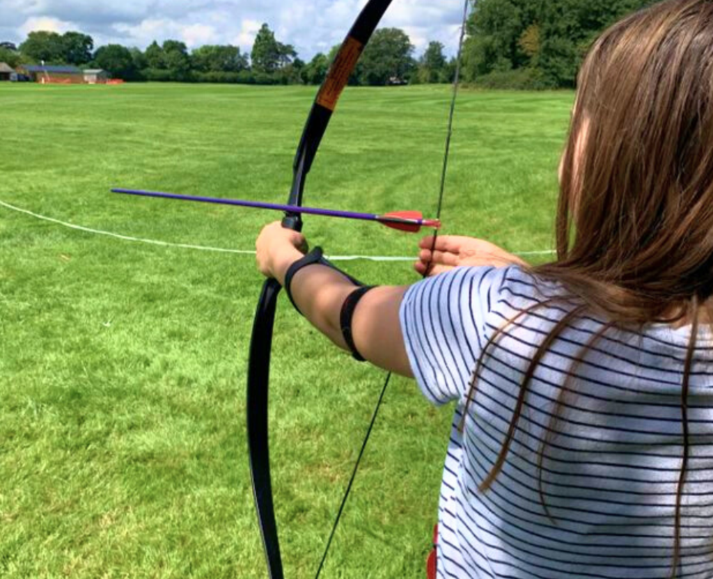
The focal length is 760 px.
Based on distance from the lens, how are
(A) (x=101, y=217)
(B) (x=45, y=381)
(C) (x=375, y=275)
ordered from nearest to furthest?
(B) (x=45, y=381), (C) (x=375, y=275), (A) (x=101, y=217)

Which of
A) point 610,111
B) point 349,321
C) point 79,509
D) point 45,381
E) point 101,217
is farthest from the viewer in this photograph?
point 101,217

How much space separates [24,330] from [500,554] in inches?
150

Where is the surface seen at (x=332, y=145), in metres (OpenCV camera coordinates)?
(-0.42, -2.52, 13.23)

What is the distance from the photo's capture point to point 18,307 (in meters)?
4.46

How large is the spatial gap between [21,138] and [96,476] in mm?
11661

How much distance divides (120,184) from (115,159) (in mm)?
2024

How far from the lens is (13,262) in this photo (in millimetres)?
5445

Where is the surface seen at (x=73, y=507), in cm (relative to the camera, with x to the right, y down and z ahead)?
(-95, 74, 256)

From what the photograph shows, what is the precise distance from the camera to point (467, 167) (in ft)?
31.6

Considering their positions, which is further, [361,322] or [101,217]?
[101,217]

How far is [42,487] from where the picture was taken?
266cm

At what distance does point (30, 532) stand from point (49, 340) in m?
1.73

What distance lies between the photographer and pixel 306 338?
4160 mm

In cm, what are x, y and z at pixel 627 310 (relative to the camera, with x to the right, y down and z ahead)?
(25, 2, 71)

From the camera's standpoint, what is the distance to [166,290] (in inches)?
193

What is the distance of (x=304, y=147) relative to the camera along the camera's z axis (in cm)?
173

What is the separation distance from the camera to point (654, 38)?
2.40 ft

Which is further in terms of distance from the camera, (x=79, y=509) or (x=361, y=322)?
(x=79, y=509)

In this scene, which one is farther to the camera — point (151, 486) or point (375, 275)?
point (375, 275)

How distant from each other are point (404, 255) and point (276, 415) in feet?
9.92

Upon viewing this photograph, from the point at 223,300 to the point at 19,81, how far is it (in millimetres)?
66832

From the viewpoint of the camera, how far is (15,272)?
5184mm
